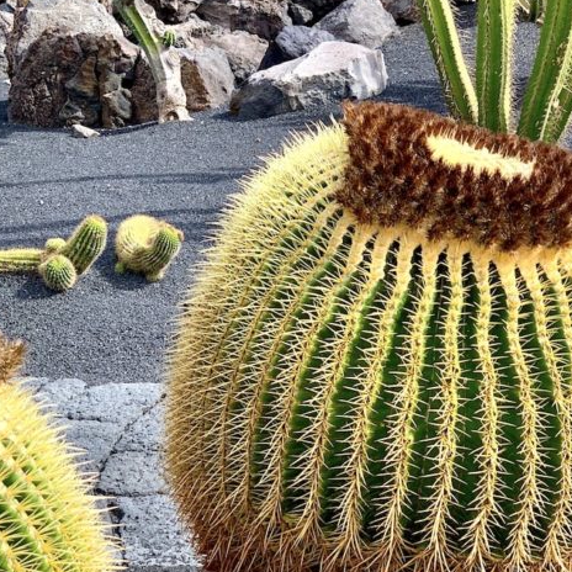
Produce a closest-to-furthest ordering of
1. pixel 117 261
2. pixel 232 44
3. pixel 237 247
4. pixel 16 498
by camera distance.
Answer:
pixel 16 498, pixel 237 247, pixel 117 261, pixel 232 44

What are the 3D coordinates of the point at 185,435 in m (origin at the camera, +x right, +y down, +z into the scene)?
(-0.19, 0.29, 1.99)

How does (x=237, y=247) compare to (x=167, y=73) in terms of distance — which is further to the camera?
(x=167, y=73)

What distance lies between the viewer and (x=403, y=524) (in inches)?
67.0

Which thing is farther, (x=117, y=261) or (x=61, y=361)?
(x=117, y=261)

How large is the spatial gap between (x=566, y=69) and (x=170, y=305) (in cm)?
209

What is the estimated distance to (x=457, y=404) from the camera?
165 centimetres

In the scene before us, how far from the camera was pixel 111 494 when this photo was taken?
9.61ft

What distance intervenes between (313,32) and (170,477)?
24.2 ft

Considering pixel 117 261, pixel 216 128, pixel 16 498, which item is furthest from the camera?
pixel 216 128

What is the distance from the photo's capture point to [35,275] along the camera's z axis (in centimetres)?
492

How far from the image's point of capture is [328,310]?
172 centimetres

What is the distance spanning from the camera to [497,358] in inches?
65.6

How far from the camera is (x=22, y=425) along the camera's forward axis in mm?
1388

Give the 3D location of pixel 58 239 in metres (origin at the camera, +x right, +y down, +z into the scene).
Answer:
(-1.09, -0.22, 4.96)

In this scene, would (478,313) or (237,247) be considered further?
(237,247)

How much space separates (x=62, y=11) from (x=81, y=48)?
931 mm

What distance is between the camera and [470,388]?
1664mm

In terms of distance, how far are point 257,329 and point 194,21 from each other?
27.5 feet

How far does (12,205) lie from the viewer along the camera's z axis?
591 centimetres

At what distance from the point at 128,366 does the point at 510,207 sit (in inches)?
110

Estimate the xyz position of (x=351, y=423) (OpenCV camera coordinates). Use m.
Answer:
(0.11, 0.22, 1.68)

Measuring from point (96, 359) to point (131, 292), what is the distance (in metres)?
0.63
